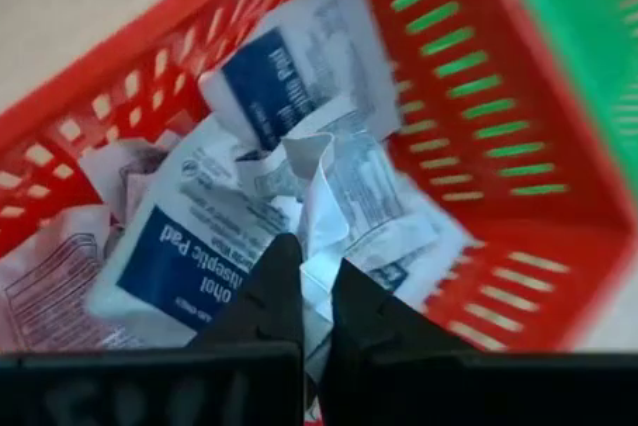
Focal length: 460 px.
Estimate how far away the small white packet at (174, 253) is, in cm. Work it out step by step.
Actual span ≈ 4.1 cm
Opposite edges: (112, 322), (238, 184)
Span in pixels = √((238 - 112)² + (322 - 184)²) = 187 px
Distance = focal length · actual span / span in pixels = 460 · 4.1 / 187 = 10.1 cm
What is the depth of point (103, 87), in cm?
7.9
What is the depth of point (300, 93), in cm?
11.9
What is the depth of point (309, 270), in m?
0.088
